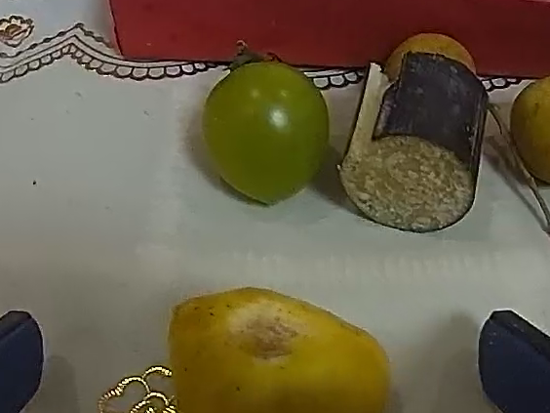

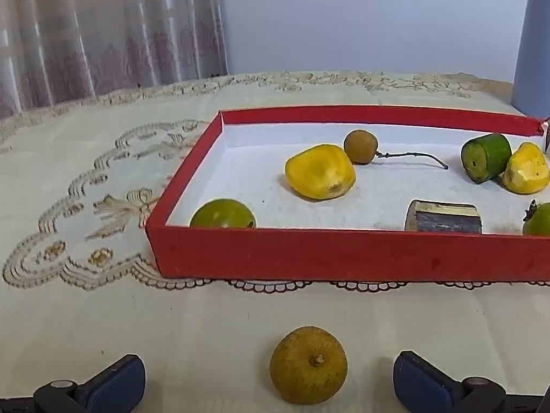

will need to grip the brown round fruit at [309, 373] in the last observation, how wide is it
2.9 cm
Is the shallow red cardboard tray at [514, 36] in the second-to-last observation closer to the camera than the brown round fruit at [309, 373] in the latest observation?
No
